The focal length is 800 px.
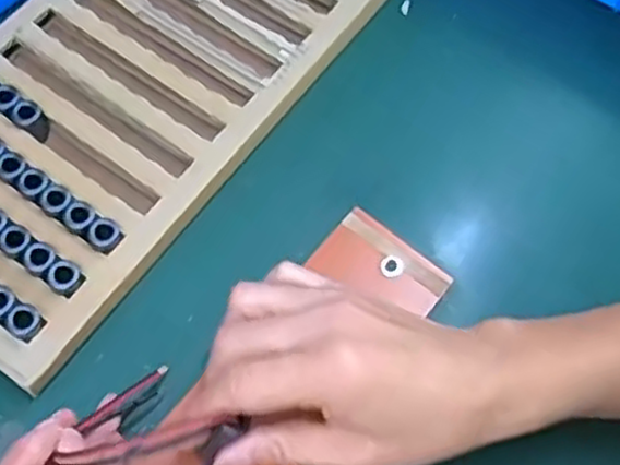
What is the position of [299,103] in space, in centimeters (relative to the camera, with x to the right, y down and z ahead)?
(-0.7, -8.1, 50.0)

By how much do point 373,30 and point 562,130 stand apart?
0.465 feet

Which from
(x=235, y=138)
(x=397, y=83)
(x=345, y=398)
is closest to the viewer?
(x=345, y=398)

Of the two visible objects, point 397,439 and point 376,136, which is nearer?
point 397,439

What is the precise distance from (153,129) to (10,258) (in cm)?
11.3

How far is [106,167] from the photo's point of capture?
468mm

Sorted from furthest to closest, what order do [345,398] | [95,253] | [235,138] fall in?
[235,138] → [95,253] → [345,398]

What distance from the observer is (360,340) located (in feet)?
1.16

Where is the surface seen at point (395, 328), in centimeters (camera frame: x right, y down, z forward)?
(3.9, 4.3, 37.1)

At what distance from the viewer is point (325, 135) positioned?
50.2 centimetres

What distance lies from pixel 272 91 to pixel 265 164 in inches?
1.92

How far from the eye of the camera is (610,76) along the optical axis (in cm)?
55.9

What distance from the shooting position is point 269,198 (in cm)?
47.8

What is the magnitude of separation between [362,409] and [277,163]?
18.2 cm

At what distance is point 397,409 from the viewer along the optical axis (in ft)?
1.16

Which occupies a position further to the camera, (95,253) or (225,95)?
(225,95)

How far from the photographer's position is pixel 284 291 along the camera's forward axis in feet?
1.28

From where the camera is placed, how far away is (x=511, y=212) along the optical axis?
510 mm

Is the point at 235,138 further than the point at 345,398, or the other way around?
the point at 235,138

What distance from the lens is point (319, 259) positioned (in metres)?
0.47

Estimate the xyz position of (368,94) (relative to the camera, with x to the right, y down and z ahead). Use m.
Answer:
(0.038, -0.090, 0.519)

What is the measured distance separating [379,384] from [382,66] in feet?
0.83

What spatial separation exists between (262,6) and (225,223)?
157mm
